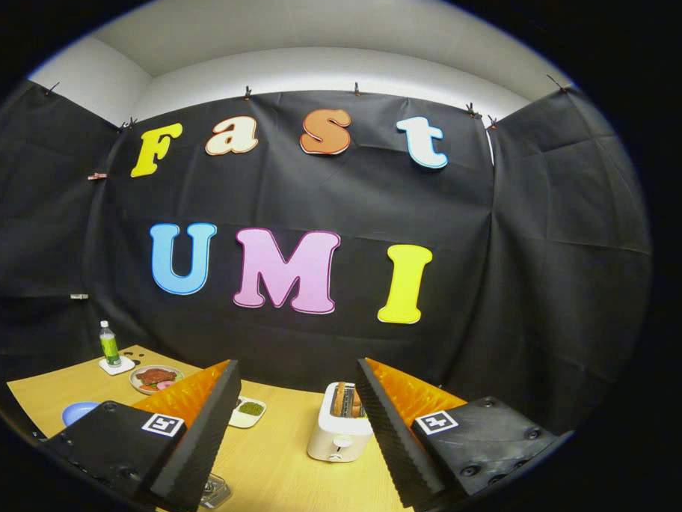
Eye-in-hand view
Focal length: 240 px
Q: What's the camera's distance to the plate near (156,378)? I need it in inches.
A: It's roughly 20.6 inches from the lens.
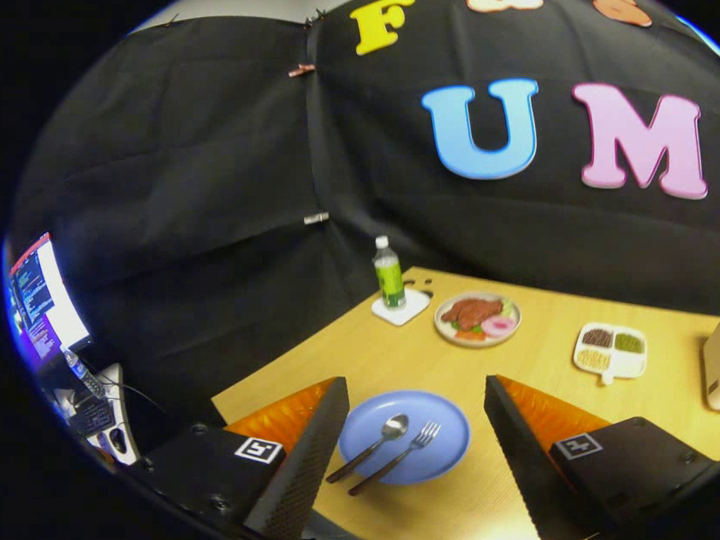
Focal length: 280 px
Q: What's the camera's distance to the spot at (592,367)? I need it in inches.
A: It's roughly 13.6 inches from the lens.
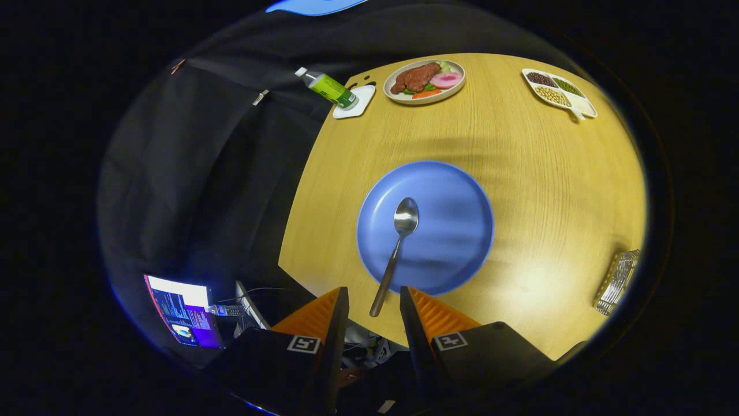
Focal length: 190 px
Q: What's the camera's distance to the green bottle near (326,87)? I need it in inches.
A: It's roughly 14.3 inches from the lens.
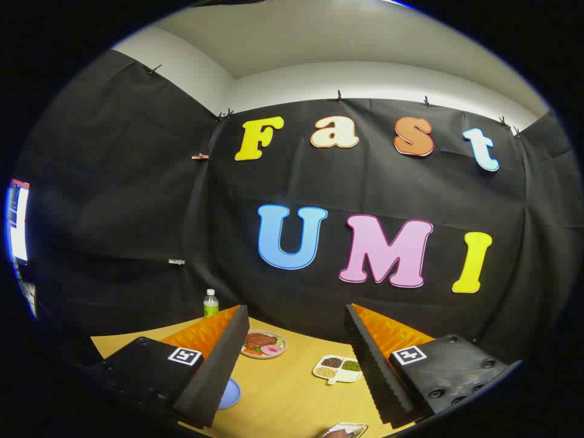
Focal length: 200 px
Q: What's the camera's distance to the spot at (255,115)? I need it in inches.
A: It's roughly 42.5 inches from the lens.
